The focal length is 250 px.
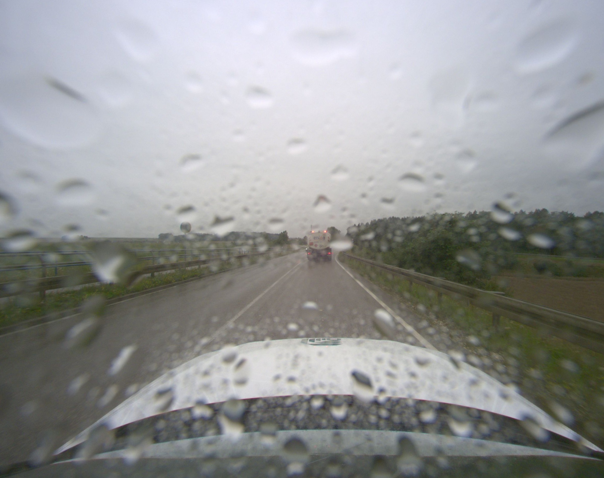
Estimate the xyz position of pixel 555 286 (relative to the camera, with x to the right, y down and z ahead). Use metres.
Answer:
(59.69, 10.92, 53.86)

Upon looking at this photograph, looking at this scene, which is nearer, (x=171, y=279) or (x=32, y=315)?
(x=32, y=315)

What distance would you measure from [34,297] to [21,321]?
1.35m

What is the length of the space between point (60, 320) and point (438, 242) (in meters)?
15.4

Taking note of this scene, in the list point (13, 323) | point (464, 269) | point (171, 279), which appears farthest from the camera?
point (464, 269)

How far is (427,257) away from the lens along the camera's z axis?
1461 cm

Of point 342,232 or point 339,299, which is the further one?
point 342,232

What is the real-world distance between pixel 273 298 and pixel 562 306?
5324 centimetres

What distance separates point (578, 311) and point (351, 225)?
40.6 m

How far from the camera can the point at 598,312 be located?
33.6 metres

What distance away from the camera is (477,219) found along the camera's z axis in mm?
12982

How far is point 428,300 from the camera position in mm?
6447

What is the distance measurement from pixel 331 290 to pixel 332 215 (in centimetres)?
1639

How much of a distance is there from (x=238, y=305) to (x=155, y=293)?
4025mm

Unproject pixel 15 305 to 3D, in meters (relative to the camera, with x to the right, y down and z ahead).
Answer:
(-6.20, 1.44, 5.78)

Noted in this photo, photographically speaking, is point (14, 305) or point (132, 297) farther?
point (132, 297)

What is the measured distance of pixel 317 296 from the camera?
729 centimetres

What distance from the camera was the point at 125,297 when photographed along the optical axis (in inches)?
303

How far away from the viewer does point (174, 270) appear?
1267 cm

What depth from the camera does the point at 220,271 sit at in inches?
594

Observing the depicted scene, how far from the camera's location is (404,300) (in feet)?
22.0

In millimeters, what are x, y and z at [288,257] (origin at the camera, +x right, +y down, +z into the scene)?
(-1176, 1804, 24165)

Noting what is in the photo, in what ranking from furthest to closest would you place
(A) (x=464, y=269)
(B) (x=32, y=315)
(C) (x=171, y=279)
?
(A) (x=464, y=269) > (C) (x=171, y=279) > (B) (x=32, y=315)
